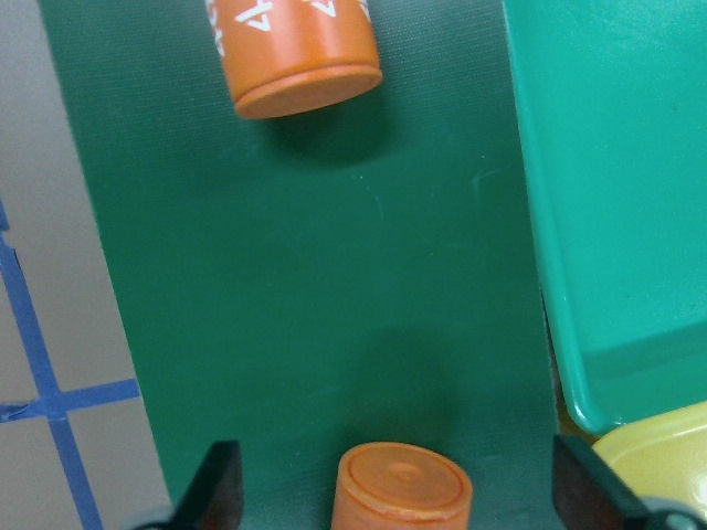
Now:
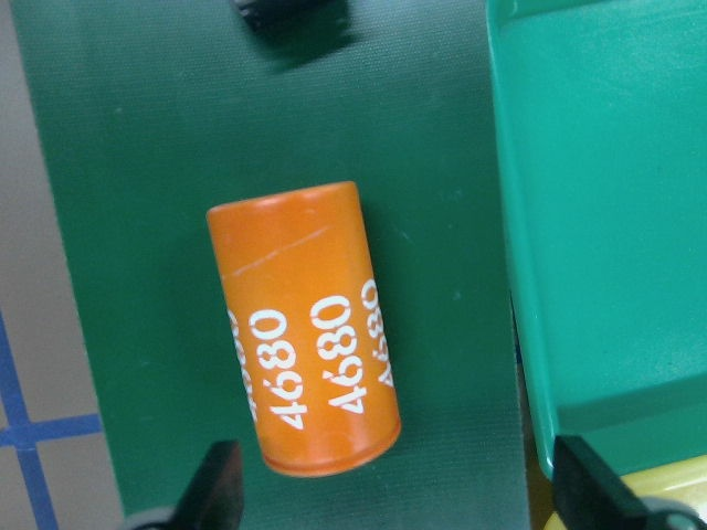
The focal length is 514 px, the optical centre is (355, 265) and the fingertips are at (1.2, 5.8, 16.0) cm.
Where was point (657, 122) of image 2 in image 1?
[669, 60]
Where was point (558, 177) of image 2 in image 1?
[571, 121]
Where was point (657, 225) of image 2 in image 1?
[675, 165]
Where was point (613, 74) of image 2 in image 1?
[622, 14]
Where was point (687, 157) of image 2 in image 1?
[701, 94]
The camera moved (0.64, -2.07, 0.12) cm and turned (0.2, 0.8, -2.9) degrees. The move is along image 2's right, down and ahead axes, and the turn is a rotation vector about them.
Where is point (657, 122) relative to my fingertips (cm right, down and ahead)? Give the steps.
Match in image 1: (669, 60)
Lens distortion: small
With the camera's turn undone = (669, 60) rotated by (-0.2, -0.8, 2.9) degrees = (669, 80)
Parallax in y = 80 - 122 = -42 px
Pixels from centre = 80 - 265 = -185 px
Depth = (focal length · move down - pixels from centre · move ahead) / parallax = (514 · (-2.07) - (-185) · 0.12) / (-42) = (-1063.98 - (-22.2)) / (-42) = -1041.78 / (-42) = 24.8 cm
Right of the camera = (x - centre x) · depth / focal length = (657 - 355) · 24.8 / 514 = 14.6 cm
Down from the camera = (y - centre y) · depth / focal length = (122 - 265) · 24.8 / 514 = -6.9 cm
Offset = (right, down, depth) - fingertips = (14.6, -6.9, 24.8) - (1.2, 5.8, 16.0) = (13.4, -12.7, 8.8) cm
If I closed now, would that point be between the fingertips? no
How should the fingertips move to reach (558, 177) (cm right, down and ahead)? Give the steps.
Match in image 1: (571, 121)
Lens distortion: small
With the camera's turn undone = (571, 121) rotated by (-0.2, -0.8, 2.9) degrees = (569, 135)
Parallax in y = 135 - 177 = -42 px
Pixels from centre = 135 - 265 = -130 px
Depth = (focal length · move down - pixels from centre · move ahead) / parallax = (514 · (-2.07) - (-130) · 0.12) / (-42) = (-1063.98 - (-15.6)) / (-42) = -1048.38 / (-42) = 25.0 cm
Right of the camera = (x - centre x) · depth / focal length = (558 - 355) · 25.0 / 514 = 9.9 cm
Down from the camera = (y - centre y) · depth / focal length = (177 - 265) · 25.0 / 514 = -4.3 cm
Offset = (right, down, depth) - fingertips = (9.9, -4.3, 25.0) - (1.2, 5.8, 16.0) = (8.7, -10.1, 9.0) cm
If I closed now, would that point be between the fingertips? no
